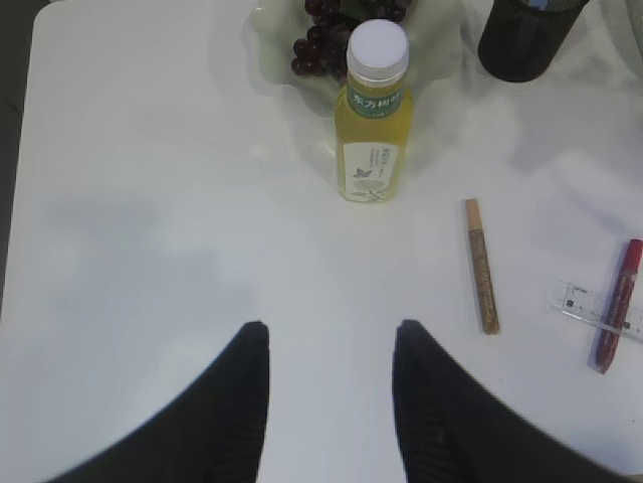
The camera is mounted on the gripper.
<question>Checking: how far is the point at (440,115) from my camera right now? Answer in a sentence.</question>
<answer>It's 52.8 cm away.</answer>
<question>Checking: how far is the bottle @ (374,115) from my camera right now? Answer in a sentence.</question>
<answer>It's 36.1 cm away.</answer>
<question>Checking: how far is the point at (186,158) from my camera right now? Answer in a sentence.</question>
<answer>It's 52.5 cm away.</answer>
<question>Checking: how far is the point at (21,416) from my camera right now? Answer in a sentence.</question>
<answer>It's 44.5 cm away.</answer>
